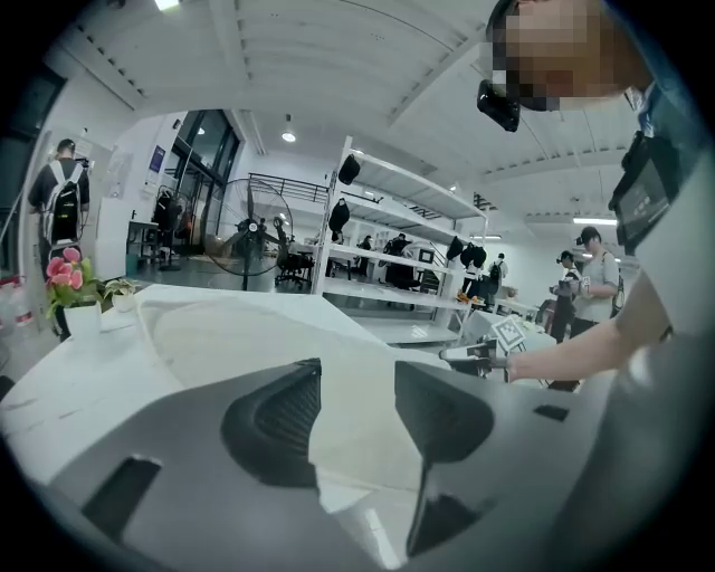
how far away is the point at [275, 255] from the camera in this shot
About 140.1 cm
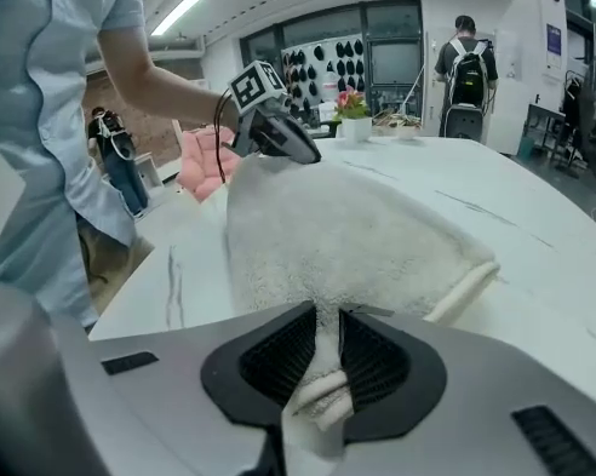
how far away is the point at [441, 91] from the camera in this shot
About 140.4 cm
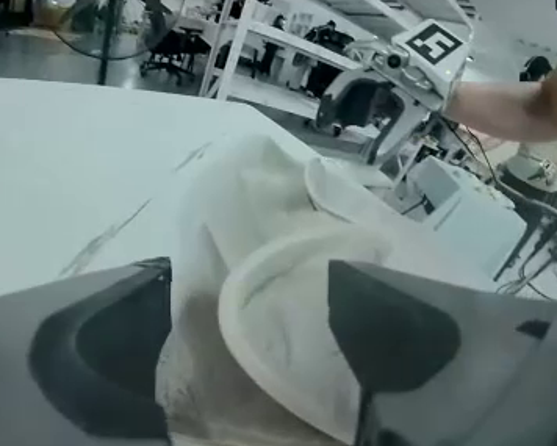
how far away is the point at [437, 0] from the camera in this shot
About 117.2 cm
